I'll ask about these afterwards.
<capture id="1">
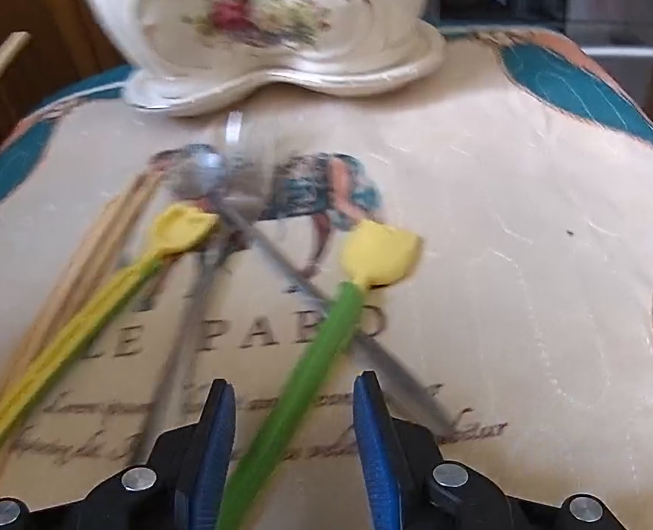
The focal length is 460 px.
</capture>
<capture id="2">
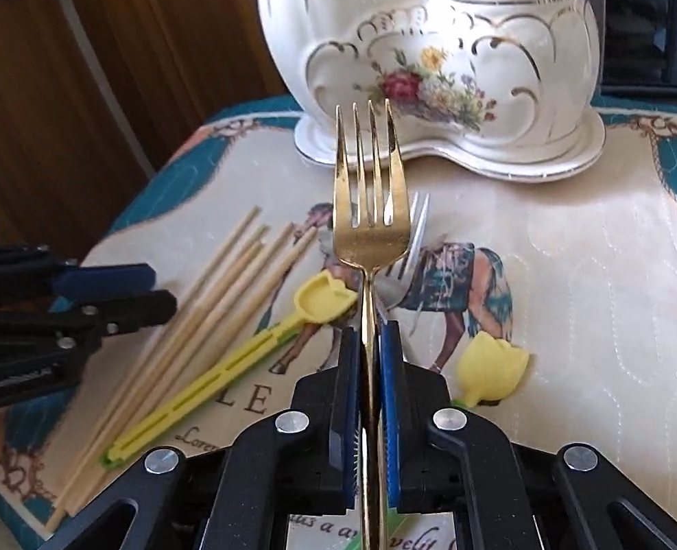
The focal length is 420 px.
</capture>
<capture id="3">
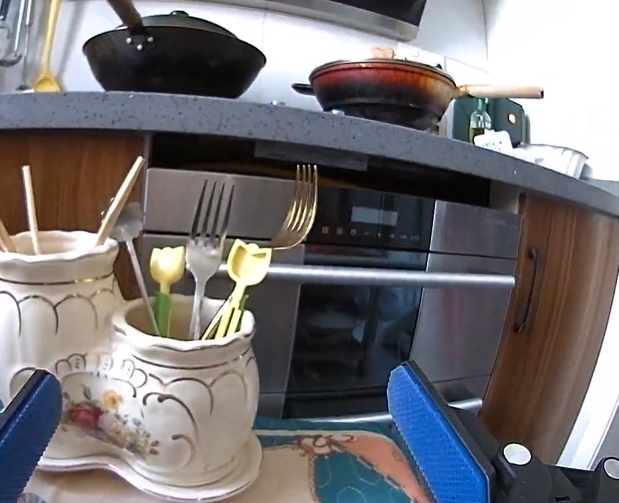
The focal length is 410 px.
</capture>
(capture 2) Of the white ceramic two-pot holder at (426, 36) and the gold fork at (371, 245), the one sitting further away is the white ceramic two-pot holder.
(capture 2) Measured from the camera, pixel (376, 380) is 11.1 cm away.
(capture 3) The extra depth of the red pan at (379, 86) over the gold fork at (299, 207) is 45.6 cm.
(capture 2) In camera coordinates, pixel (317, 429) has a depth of 8.2 cm.
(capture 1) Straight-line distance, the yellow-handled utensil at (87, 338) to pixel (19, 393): 3.4 cm.
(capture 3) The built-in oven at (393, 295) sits 57.0 cm from the camera.
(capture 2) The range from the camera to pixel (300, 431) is 7.9 cm.
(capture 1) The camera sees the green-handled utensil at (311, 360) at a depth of 13.6 cm.
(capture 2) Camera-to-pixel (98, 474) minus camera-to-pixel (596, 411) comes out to 3.4 cm.
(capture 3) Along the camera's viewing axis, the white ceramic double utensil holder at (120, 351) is 19.2 cm out.
